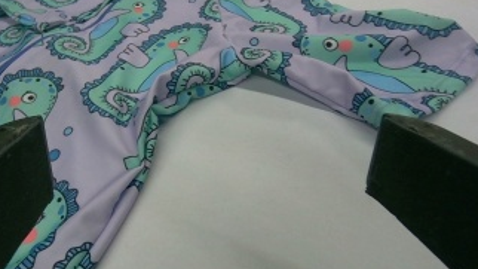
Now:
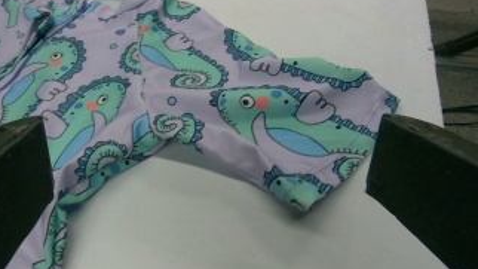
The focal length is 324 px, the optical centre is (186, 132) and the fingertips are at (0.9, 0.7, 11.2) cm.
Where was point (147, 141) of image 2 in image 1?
[233, 69]
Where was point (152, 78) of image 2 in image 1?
[232, 24]
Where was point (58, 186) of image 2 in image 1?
[153, 93]
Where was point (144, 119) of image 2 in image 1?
[231, 50]
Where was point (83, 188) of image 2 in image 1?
[171, 103]
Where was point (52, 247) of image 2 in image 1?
[144, 144]
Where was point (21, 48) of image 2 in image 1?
out of view
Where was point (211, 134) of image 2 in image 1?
[299, 63]
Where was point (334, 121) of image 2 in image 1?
[419, 67]
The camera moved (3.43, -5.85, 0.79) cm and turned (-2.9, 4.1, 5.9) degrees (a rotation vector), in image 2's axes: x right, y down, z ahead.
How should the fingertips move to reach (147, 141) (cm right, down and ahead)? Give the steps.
Same point in image 1: (233, 69)
Lens distortion: small
Corrected for the turn = (233, 69) rotated by (2.9, -4.1, -5.9) degrees = (202, 49)
Parallax in y = 49 − 141 = -92 px
Pixels from centre = 49 − 132 = -83 px
Depth = (focal length × move down − pixels from centre × move ahead) ÷ parallax = (324 × (-5.85) − (-83) × 0.79) ÷ (-92) = (-1895.4 − (-65.57)) ÷ (-92) = -1829.83 ÷ (-92) = 19.9 cm
Right of the camera = (x − centre x) × depth ÷ focal length = (147 − 186) × 19.9 ÷ 324 = -2.4 cm
Down from the camera = (y − centre y) × depth ÷ focal length = (141 − 132) × 19.9 ÷ 324 = 0.6 cm
From the fingertips = (right, down, depth) − fingertips = (-2.4, 0.6, 19.9) − (0.9, 0.7, 11.2) = (-3.3, -0.1, 8.7) cm
If I closed now, would that point be between the fingertips? no
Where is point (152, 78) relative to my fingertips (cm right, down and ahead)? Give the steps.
Same point in image 1: (232, 24)
Lens distortion: small
Corrected for the turn = (232, 24) rotated by (2.9, -4.1, -5.9) degrees = (197, 3)
Parallax in y = 3 − 78 = -75 px
Pixels from centre = 3 − 132 = -129 px
Depth = (focal length × move down − pixels from centre × move ahead) ÷ parallax = (324 × (-5.85) − (-129) × 0.79) ÷ (-75) = (-1895.4 − (-101.91)) ÷ (-75) = -1793.49 ÷ (-75) = 23.9 cm
Right of the camera = (x − centre x) × depth ÷ focal length = (152 − 186) × 23.9 ÷ 324 = -2.5 cm
Down from the camera = (y − centre y) × depth ÷ focal length = (78 − 132) × 23.9 ÷ 324 = -4.0 cm
From the fingertips = (right, down, depth) − fingertips = (-2.5, -4.0, 23.9) − (0.9, 0.7, 11.2) = (-3.4, -4.7, 12.7) cm
If I closed now, would that point be between the fingertips? no
